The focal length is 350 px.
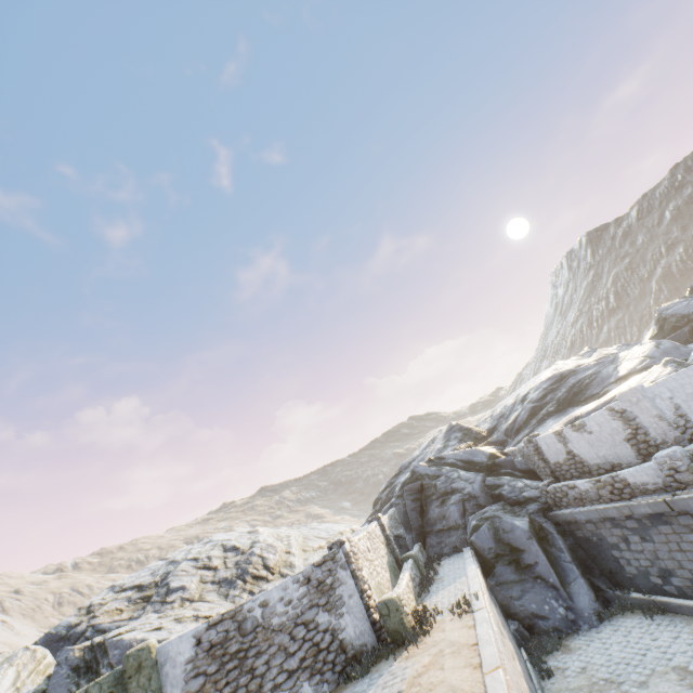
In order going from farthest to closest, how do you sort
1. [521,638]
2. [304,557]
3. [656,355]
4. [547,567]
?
[656,355], [304,557], [547,567], [521,638]

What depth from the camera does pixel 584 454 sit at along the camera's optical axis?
14.6 metres

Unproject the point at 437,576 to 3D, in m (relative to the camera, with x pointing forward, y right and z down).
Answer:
(14.99, 3.96, 9.96)

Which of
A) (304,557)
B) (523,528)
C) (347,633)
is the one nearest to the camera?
(347,633)

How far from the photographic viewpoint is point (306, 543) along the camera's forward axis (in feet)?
73.7

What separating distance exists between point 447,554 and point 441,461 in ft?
17.4

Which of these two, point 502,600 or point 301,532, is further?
point 301,532

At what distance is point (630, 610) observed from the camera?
12344 mm

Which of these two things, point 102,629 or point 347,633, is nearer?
point 347,633

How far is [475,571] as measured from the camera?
1270 cm

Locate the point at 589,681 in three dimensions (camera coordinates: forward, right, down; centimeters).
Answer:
(1031, 723, 997)

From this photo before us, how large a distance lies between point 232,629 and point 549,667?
10.3 m

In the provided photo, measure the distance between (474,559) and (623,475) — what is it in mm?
6729

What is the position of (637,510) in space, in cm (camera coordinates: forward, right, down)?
(1178, 989, 558)

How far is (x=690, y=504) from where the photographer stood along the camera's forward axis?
10.2 meters

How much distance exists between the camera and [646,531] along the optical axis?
1180 cm

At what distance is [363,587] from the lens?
1102 centimetres

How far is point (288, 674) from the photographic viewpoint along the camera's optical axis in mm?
9453

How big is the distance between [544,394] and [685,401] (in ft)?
51.2

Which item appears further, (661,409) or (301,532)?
(301,532)

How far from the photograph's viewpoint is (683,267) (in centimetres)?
7694

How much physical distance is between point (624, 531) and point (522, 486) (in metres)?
5.05

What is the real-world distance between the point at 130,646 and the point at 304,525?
1795 cm
